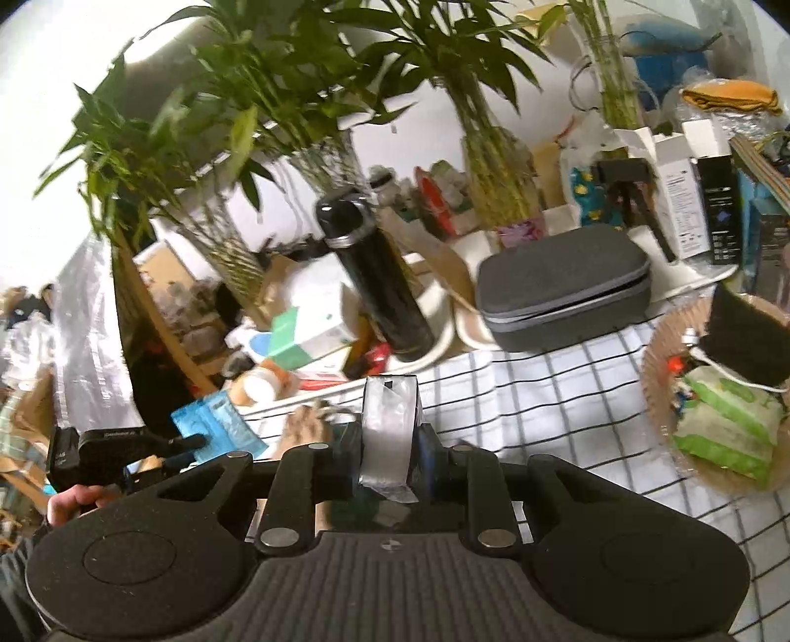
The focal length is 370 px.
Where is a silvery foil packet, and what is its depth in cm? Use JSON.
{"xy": [387, 420], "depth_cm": 12.6}
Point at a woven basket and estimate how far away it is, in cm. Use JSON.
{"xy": [656, 356], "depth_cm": 30.9}
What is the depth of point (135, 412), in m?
0.626
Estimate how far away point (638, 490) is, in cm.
25.0
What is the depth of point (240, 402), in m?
0.579
